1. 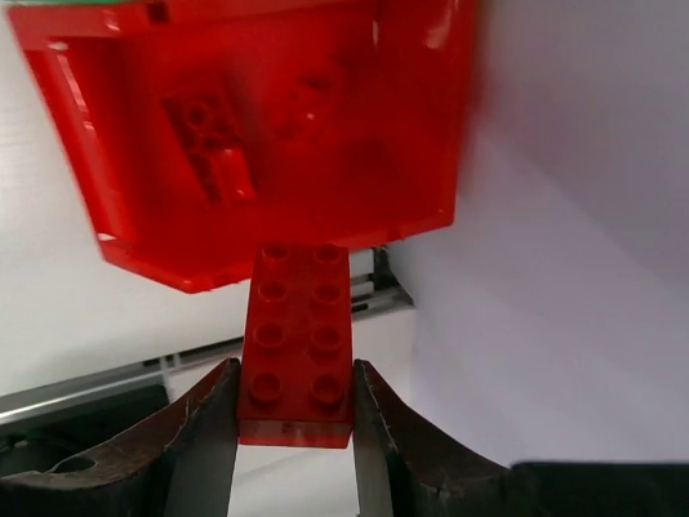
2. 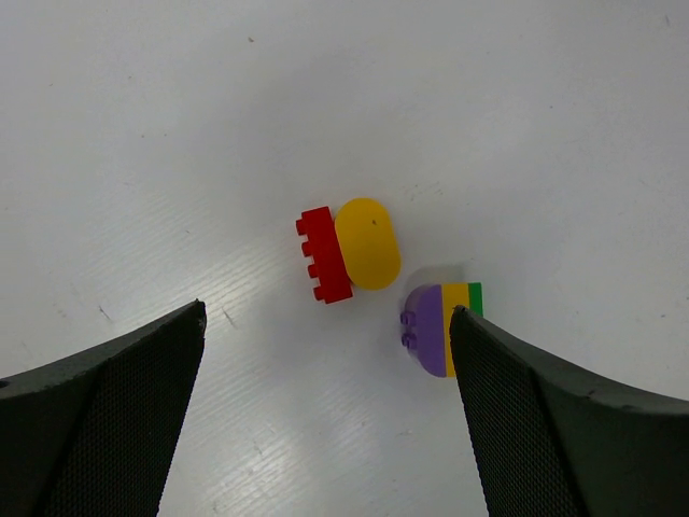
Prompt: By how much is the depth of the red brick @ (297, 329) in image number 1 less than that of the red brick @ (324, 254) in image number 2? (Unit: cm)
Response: 13.8

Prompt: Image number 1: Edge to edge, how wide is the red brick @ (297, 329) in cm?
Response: 3.0

